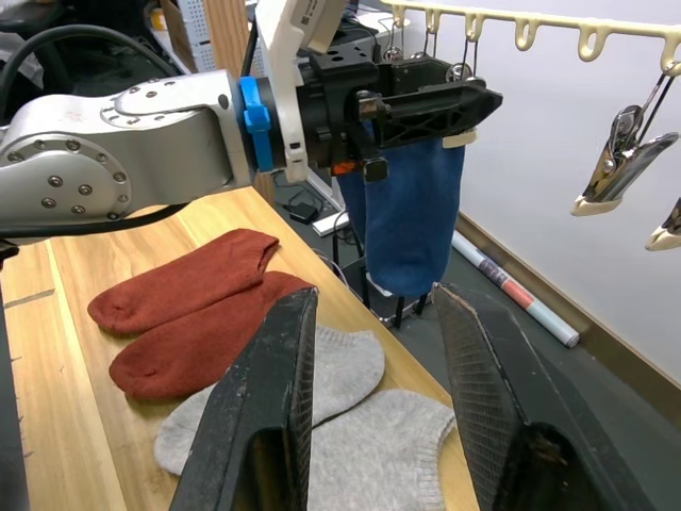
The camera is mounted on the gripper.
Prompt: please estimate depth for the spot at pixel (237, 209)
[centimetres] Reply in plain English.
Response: From the lens, the spot at pixel (237, 209) is about 53.1 cm away.

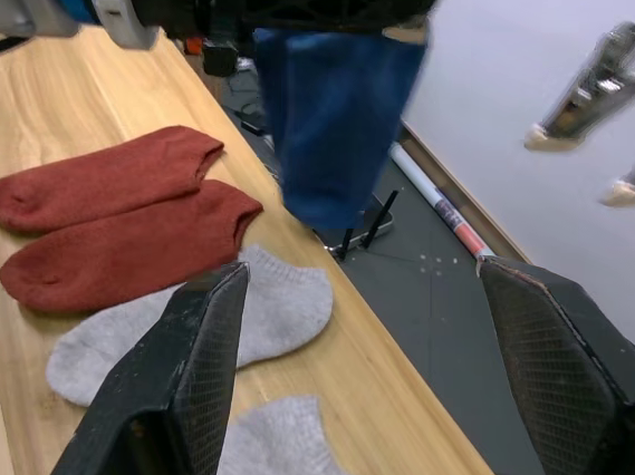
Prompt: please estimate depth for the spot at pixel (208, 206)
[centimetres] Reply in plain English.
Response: From the lens, the spot at pixel (208, 206) is about 38.2 cm away.

